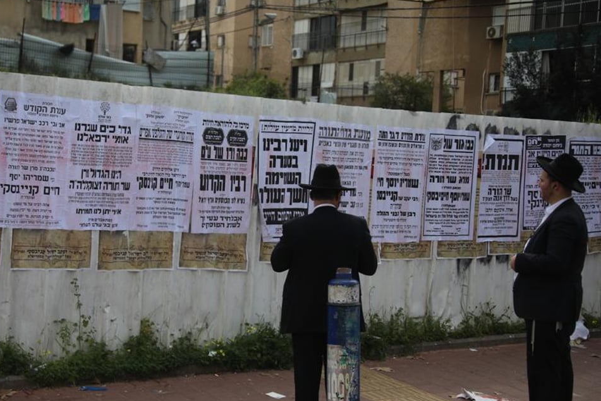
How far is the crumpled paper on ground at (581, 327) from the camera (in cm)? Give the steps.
Endpoints: (582, 316), (571, 341)
True size ≈ 35.6 cm
Apparent size = √((582 - 571)² + (341 - 316)²) = 27 px
Focal length ≈ 810 px
Distance from the camera = focal length × true size / apparent size = 810 × 35.6 / 27 = 1068.0 cm
